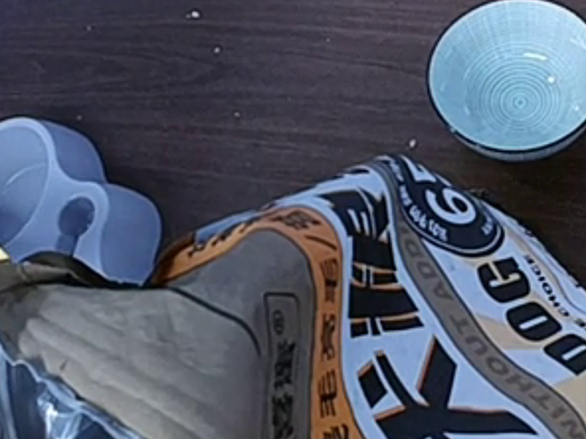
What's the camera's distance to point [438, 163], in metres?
0.445
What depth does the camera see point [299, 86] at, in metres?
0.511
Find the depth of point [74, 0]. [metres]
0.671
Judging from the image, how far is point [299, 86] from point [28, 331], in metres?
0.437
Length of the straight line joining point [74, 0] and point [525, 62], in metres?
0.485
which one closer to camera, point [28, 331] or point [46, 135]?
point [28, 331]
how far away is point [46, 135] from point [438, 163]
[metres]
0.311
